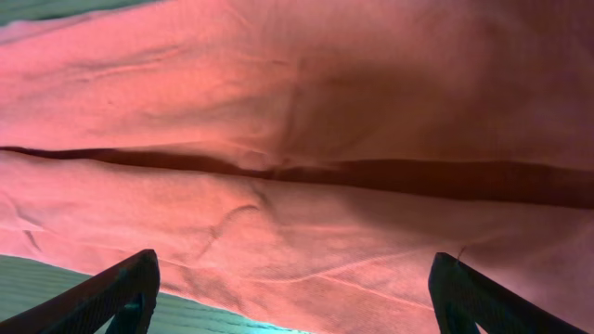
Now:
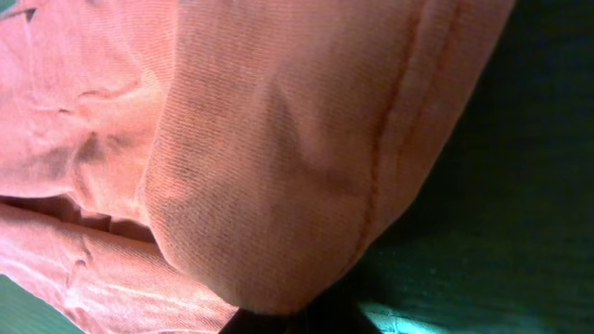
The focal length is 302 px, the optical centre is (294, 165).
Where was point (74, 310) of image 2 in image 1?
[198, 269]
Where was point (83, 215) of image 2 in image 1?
[240, 170]
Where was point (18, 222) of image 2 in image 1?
[151, 177]
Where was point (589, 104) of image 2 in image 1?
out of view
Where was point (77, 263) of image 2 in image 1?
[234, 210]
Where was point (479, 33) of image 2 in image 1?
out of view
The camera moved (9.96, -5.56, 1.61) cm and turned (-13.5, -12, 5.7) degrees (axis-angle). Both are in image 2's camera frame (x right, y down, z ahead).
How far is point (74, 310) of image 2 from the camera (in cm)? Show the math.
Match in image 1: (198, 269)
Lens distortion: small
Without the rotation = (198, 269) rotated by (13.5, 12, -5.7) degrees = (274, 197)
Shift in x = 274 - 74 = 200 px
Pixels from centre = 274 - 294 = -20 px
Depth = (focal length · move right - pixels from centre · move ahead) / shift = (302 · 9.96 - (-20) · 1.61) / 200 = (3007.92 - (-32.2)) / 200 = 3040.12 / 200 = 15.2 cm
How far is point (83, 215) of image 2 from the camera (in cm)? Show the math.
Match in image 1: (240, 170)
Lens distortion: small
Without the rotation = (240, 170) rotated by (13.5, 12, -5.7) degrees = (301, 100)
Shift in x = 301 - 83 = 218 px
Pixels from centre = 301 - 294 = 7 px
Depth = (focal length · move right - pixels from centre · move ahead) / shift = (302 · 9.96 - 7 · 1.61) / 218 = (3007.92 - 11.27) / 218 = 2996.65 / 218 = 13.7 cm
